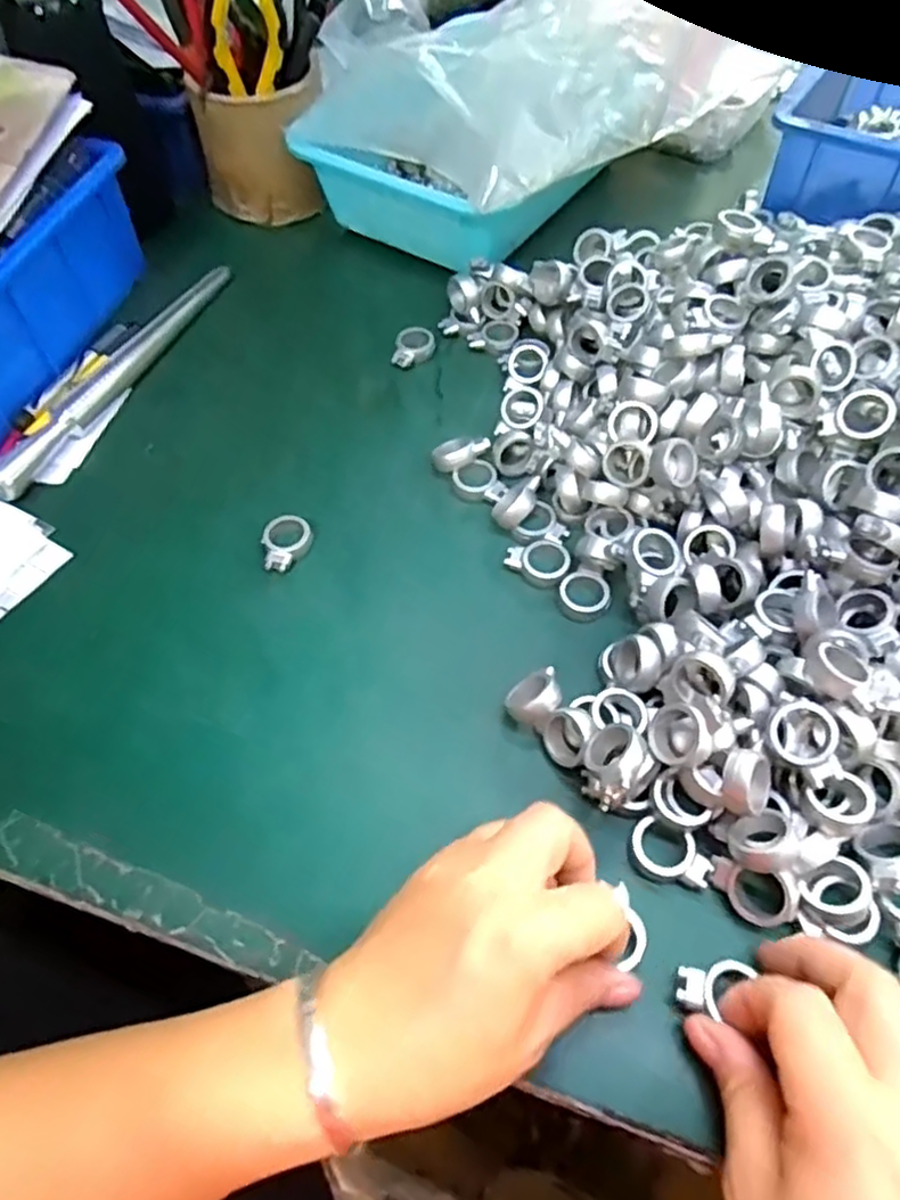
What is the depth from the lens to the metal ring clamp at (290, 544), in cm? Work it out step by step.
Edges: (282, 514), (282, 574)
Physical span across the view ≈ 3.3 cm
Span in pixels = 574 - 514 = 60 px
Focal length ≈ 740 px
Depth = focal length * physical span / span in pixels = 740 * 3.3 / 60 = 40.7 cm
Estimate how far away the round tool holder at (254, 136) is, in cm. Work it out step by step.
Edges: (311, 64), (311, 218)
Physical span across the view ≈ 11.7 cm
Span in pixels = 218 - 64 = 154 px
Depth = focal length * physical span / span in pixels = 740 * 11.7 / 154 = 56.2 cm
